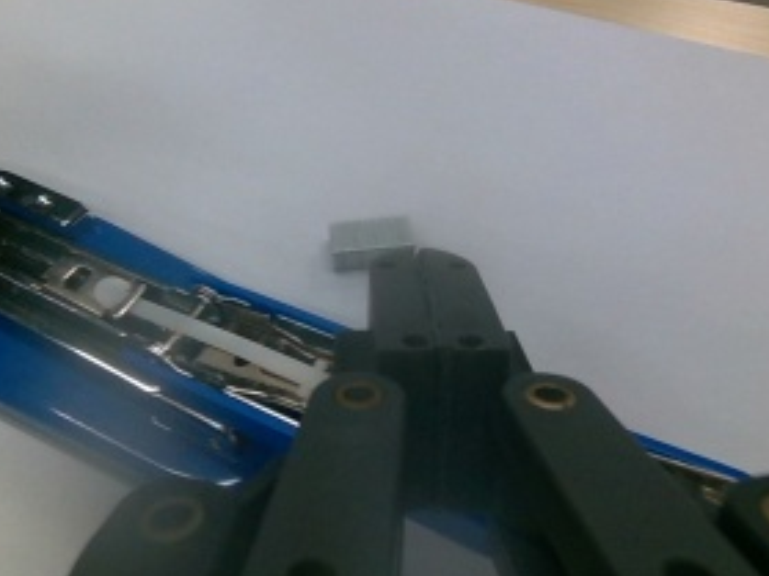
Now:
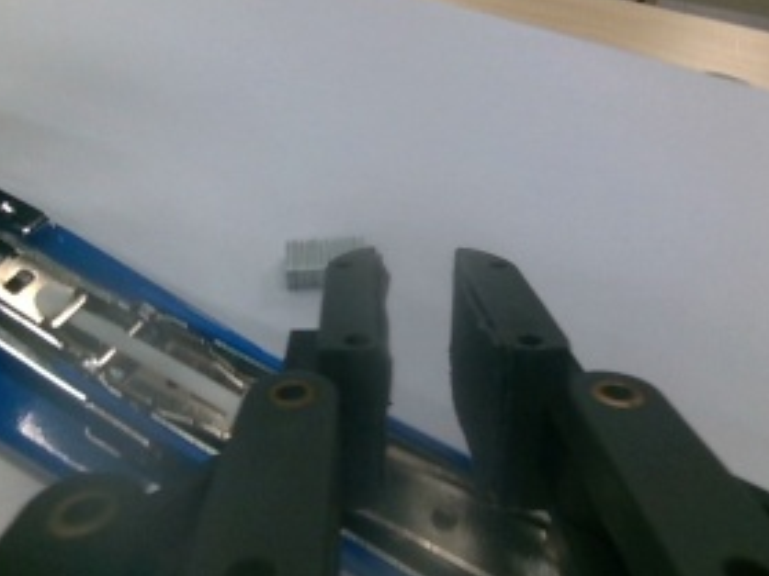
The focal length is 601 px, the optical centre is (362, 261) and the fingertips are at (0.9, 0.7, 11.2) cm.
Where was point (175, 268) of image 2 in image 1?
[215, 255]
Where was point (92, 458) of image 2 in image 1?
[161, 447]
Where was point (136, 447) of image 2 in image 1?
[208, 431]
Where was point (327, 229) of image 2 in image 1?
[363, 210]
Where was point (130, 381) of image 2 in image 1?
[197, 362]
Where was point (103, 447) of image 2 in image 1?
[172, 434]
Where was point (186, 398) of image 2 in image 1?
[256, 374]
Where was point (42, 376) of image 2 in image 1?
[104, 369]
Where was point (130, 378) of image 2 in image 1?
[197, 360]
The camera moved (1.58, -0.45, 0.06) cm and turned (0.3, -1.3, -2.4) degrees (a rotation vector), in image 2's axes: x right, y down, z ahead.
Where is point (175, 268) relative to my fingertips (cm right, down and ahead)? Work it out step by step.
Same point in image 1: (215, 255)
Lens distortion: small
Without the rotation = (215, 255) rotated by (-0.3, 1.3, 2.4) degrees = (230, 252)
Parallax in x = 230 - 175 = 55 px
Pixels from centre = 230 - 362 = -132 px
Depth = (focal length × move right - pixels from centre × move ahead) / parallax = (601 × 1.58 - (-132) × 0.06) / 55 = (949.58 - (-7.92)) / 55 = 957.5 / 55 = 17.4 cm
Right of the camera = (x - centre x) × depth / focal length = (175 - 362) × 17.4 / 601 = -5.4 cm
Down from the camera = (y - centre y) × depth / focal length = (268 - 261) × 17.4 / 601 = 0.2 cm
Offset = (right, down, depth) - fingertips = (-5.4, 0.2, 17.4) - (0.9, 0.7, 11.2) = (-6.3, -0.5, 6.2) cm
Between the fingers? no
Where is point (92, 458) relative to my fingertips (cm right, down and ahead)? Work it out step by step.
Same point in image 1: (161, 447)
Lens distortion: small
Without the rotation = (161, 447) rotated by (-0.3, 1.3, 2.4) degrees = (168, 441)
Parallax in x = 168 - 92 = 76 px
Pixels from centre = 168 - 362 = -194 px
Depth = (focal length × move right - pixels from centre × move ahead) / parallax = (601 × 1.58 - (-194) × 0.06) / 76 = (949.58 - (-11.64)) / 76 = 961.22 / 76 = 12.6 cm
Right of the camera = (x - centre x) × depth / focal length = (92 - 362) × 12.6 / 601 = -5.7 cm
Down from the camera = (y - centre y) × depth / focal length = (458 - 261) × 12.6 / 601 = 4.1 cm
Offset = (right, down, depth) - fingertips = (-5.7, 4.1, 12.6) - (0.9, 0.7, 11.2) = (-6.6, 3.4, 1.4) cm
Between the fingers? no
